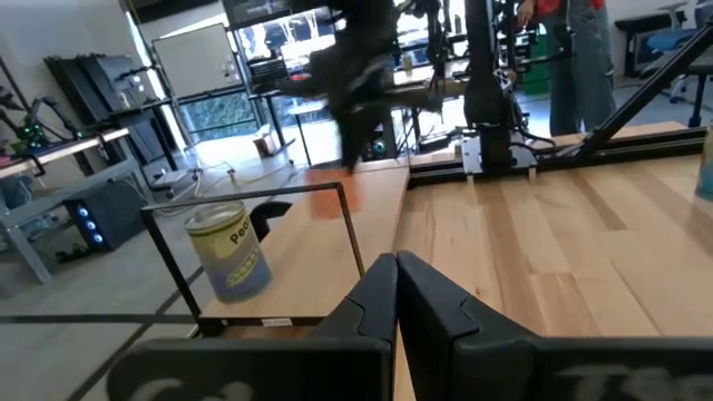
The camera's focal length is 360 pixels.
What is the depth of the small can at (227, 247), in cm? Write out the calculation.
Real size: about 10.9 cm
Edges: (210, 207), (249, 297)
Size in the image = sqrt((249 - 210)^2 + (297 - 207)^2) = 98 px
Depth = focal length * real size / size in the image = 360 * 10.9 / 98 = 40.0 cm
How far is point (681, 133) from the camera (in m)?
0.633
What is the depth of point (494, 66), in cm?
59.1
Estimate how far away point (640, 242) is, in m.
0.426
